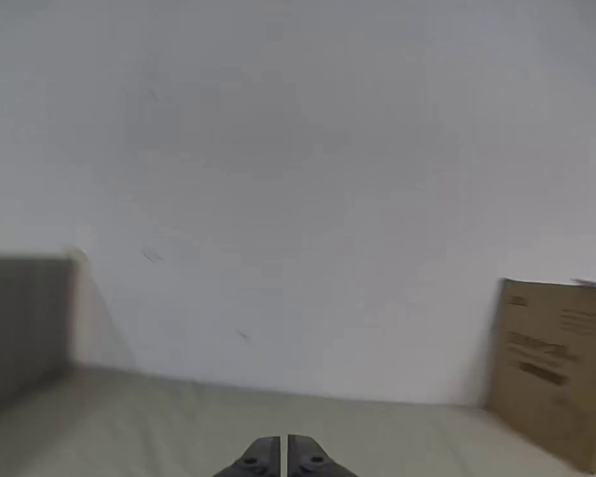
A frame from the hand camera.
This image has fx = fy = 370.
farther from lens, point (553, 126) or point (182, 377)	point (553, 126)
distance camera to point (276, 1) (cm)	127.9
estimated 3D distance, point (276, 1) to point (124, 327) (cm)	136.1
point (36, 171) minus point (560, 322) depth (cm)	21.2
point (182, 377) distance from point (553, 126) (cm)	182.8
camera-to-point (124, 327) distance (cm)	113.9
